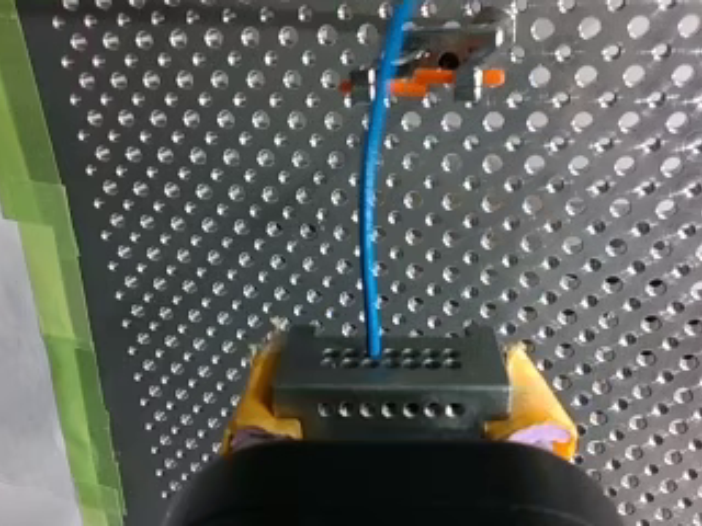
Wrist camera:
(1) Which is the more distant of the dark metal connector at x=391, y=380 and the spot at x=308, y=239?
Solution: Looks like the spot at x=308, y=239.
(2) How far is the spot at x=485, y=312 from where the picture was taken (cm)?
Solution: Maybe 35.3 centimetres.
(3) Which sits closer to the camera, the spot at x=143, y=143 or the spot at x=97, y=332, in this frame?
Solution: The spot at x=143, y=143 is in front.
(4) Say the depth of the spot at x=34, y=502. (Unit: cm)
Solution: It's about 54.2 centimetres away.
